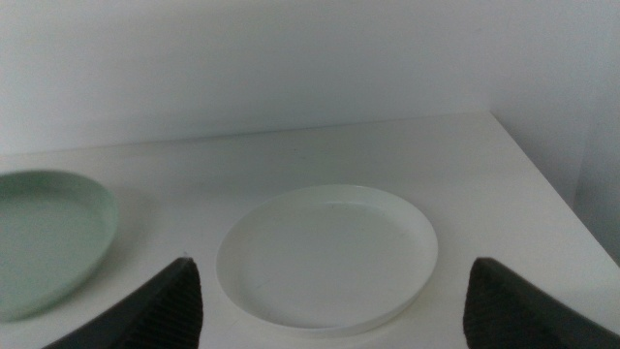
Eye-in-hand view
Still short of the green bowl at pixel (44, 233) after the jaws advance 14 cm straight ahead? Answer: yes
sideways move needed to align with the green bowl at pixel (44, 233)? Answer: 28.7 cm left.
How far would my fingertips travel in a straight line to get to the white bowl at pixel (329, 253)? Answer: 26.3 cm, roughly.
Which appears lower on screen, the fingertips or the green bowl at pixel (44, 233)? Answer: The fingertips are lower in the photo.
